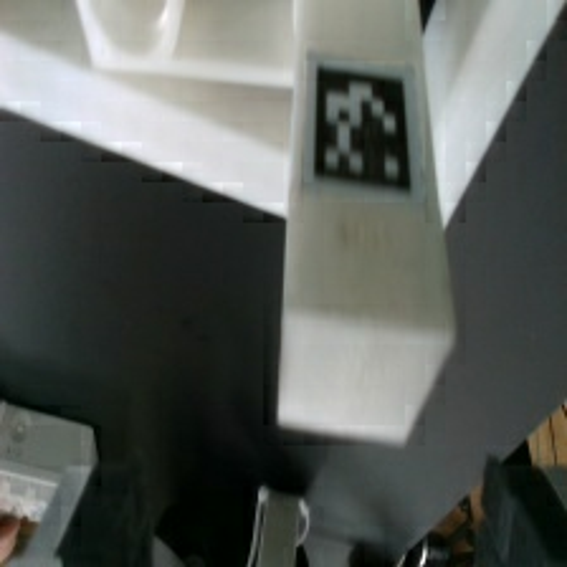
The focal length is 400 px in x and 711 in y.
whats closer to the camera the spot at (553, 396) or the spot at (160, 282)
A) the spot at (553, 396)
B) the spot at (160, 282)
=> B
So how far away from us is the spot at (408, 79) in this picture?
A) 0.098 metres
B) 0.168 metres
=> A
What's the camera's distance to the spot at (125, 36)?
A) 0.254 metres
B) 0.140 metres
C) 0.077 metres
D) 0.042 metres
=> B
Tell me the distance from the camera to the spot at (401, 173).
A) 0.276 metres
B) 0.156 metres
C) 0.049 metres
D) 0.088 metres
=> D
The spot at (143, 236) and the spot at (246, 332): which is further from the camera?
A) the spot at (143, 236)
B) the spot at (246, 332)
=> B
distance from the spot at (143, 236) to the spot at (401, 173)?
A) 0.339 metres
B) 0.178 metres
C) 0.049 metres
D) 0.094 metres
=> B
